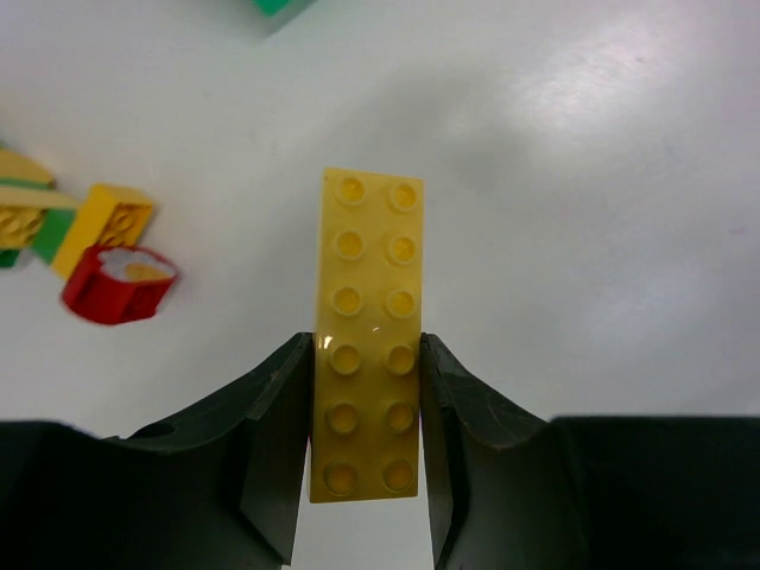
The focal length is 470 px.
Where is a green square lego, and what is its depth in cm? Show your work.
Location: (59, 220)
Edge pixels: (39, 256), (63, 210)
Span in the image = √((63 − 39)² + (256 − 210)²) = 52 px
Real span ≈ 3.3 cm
Distance from the camera = focal length × real span ÷ span in the image = 470 × 3.3 ÷ 52 = 29.8 cm
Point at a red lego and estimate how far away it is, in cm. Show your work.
Location: (116, 285)
Edge pixels: (78, 262), (155, 306)
Span in the image = √((155 − 78)² + (306 − 262)²) = 89 px
Real span ≈ 5.3 cm
Distance from the camera = focal length × real span ÷ span in the image = 470 × 5.3 ÷ 89 = 28.0 cm
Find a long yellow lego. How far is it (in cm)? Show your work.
Location: (365, 434)
Edge pixels: (363, 499), (370, 174)
Span in the image = √((370 − 363)² + (499 − 174)²) = 325 px
Real span ≈ 9.3 cm
Distance from the camera = focal length × real span ÷ span in the image = 470 × 9.3 ÷ 325 = 13.4 cm
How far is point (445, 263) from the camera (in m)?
0.311
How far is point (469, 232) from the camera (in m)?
0.305
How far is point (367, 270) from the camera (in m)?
0.135
